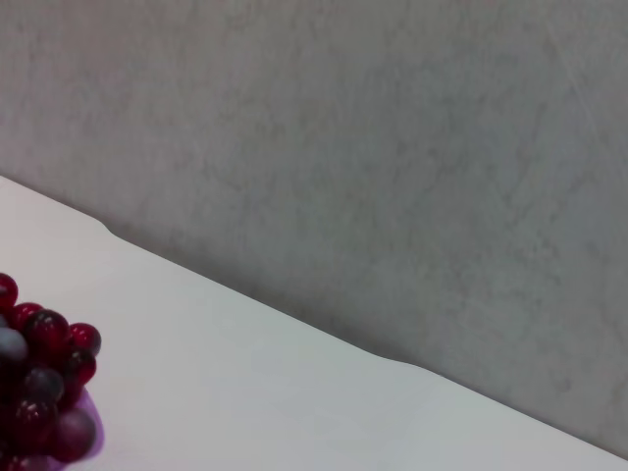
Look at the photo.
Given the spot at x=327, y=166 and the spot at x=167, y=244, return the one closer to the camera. the spot at x=327, y=166
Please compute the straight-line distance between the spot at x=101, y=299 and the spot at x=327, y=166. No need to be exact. about 0.25 metres
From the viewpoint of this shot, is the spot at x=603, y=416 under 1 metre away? yes
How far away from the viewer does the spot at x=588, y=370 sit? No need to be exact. about 0.53 metres
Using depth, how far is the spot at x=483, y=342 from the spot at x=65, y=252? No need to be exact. about 0.41 metres
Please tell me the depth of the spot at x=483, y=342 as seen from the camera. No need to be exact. about 0.57 metres
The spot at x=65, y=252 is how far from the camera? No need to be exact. about 0.58 metres
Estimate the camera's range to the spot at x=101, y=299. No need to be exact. about 0.51 metres
